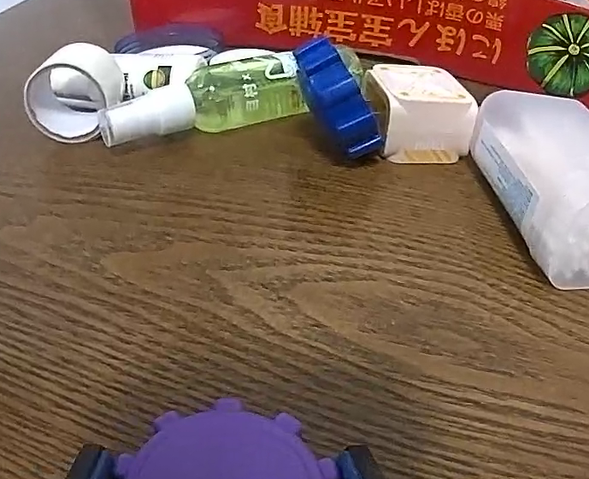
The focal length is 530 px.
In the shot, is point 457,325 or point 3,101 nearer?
point 457,325

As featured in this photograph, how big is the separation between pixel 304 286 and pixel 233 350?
0.034 m

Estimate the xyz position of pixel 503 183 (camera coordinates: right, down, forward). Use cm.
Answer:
(8.4, -2.4, 19.9)

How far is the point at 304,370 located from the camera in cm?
14.6

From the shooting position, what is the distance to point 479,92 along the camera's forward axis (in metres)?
0.302

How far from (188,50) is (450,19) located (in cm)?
16.4

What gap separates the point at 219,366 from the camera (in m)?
0.145

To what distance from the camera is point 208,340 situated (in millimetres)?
152

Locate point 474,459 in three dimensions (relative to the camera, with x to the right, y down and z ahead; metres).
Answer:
(0.050, 0.057, 0.127)

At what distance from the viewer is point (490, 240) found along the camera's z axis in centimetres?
19.5

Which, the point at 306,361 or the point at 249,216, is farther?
the point at 249,216

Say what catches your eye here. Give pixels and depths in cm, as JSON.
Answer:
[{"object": "red box", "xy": [371, 25], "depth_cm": 30.2}, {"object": "spray bottle", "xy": [209, 102], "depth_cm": 22.3}, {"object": "wooden table", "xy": [320, 320], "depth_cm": 16.1}]

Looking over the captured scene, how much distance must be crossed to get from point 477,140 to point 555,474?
0.467ft

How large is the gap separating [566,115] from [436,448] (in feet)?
0.501

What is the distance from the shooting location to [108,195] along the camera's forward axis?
0.204 meters

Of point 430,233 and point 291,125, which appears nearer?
point 430,233

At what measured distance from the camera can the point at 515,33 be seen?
0.932 ft

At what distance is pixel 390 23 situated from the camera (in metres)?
0.299
